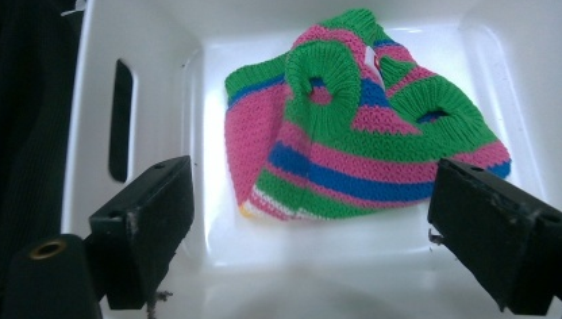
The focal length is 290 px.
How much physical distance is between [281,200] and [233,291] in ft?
0.248

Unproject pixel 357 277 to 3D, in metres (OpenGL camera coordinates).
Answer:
(0.052, -0.081, -0.201)

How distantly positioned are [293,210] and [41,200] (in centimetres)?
19.7

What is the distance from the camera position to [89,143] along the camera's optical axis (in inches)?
5.53

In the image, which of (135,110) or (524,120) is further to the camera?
(524,120)

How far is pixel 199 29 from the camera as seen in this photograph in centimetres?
22.9

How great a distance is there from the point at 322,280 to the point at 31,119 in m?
0.264

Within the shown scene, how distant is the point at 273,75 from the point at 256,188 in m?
0.091

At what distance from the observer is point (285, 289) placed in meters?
0.202

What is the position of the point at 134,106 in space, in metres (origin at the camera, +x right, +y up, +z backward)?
(-0.089, 0.033, -0.179)

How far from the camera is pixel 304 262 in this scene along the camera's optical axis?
20.5 cm

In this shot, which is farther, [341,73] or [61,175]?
[61,175]

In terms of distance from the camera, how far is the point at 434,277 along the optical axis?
197 mm

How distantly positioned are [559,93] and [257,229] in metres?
0.225

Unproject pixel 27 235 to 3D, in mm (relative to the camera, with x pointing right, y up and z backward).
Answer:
(-190, -57, -219)

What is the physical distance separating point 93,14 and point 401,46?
195 millimetres

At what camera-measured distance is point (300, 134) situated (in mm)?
187

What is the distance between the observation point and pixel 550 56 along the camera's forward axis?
0.199 meters

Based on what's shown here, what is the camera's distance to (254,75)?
22.6 cm

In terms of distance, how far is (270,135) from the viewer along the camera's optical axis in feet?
0.683

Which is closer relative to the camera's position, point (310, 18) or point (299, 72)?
point (299, 72)
